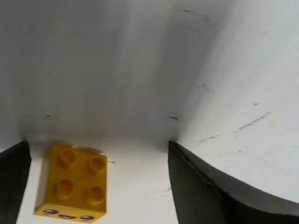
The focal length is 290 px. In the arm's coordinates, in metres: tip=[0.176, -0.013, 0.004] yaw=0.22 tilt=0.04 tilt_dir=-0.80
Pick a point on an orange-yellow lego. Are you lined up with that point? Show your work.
Orange-yellow lego: at (73, 183)
Spot straight below the gripper: (98, 147)
Offset right in the image ≈ -0.011 m
Offset up in the image ≈ 0.004 m
Image right, in the arm's axes = (cos(yaw), sin(yaw)) = (cos(0.22), sin(0.22)) = (0.976, 0.218)
Image up, in the arm's axes = (-sin(yaw), cos(yaw)) = (-0.218, 0.976)
Move = offset right × image right + offset up × image up = -0.011 × (0.976, 0.218) + 0.004 × (-0.218, 0.976) = (-0.012, 0.002) m
New position = tip + move = (0.176, -0.013) + (-0.012, 0.002) = (0.164, -0.011) m
Distance to move = √((-0.012)² + 0.002²) = 0.012 m
Lined up (within 0.02 m)? 0.012 < 0.02, so yes
